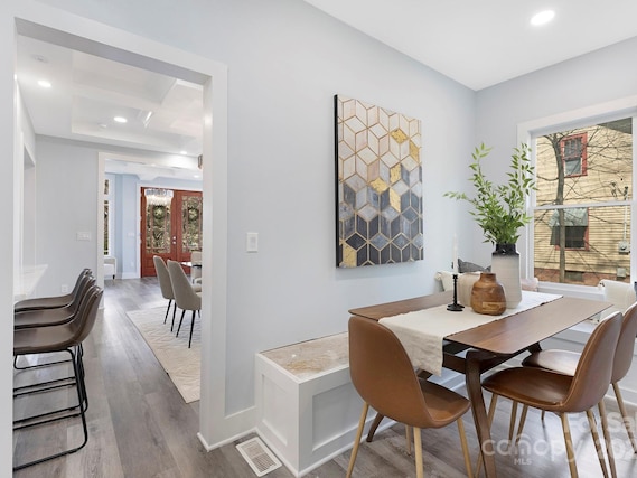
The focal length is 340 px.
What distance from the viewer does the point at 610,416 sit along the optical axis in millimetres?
2217

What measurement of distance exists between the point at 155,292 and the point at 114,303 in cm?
110

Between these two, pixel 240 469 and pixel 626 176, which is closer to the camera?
pixel 240 469

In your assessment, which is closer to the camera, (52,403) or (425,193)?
(52,403)

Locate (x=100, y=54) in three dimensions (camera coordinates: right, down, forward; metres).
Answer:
(-1.08, -0.92, 1.68)

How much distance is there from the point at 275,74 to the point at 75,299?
230 centimetres

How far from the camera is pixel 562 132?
3.27 m

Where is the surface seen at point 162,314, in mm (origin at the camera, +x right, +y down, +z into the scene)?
(-2306, 1113, 4997)

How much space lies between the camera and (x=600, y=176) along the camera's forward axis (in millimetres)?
3050

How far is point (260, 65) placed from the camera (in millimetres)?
2111

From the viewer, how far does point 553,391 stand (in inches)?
59.7

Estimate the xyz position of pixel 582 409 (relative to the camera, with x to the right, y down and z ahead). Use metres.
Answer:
(1.06, 0.68, 1.33)

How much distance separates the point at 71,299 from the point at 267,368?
214 cm

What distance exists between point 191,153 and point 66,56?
3485mm

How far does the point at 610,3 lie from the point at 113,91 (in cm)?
451

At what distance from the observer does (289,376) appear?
70.5 inches

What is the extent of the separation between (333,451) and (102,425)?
145 cm

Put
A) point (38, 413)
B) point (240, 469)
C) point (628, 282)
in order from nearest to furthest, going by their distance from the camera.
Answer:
point (240, 469) → point (38, 413) → point (628, 282)

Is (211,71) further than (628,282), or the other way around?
(628,282)

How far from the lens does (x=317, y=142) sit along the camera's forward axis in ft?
7.88

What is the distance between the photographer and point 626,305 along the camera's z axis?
2.53m

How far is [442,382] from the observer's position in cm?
252

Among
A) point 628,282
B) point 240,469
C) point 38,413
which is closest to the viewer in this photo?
point 240,469
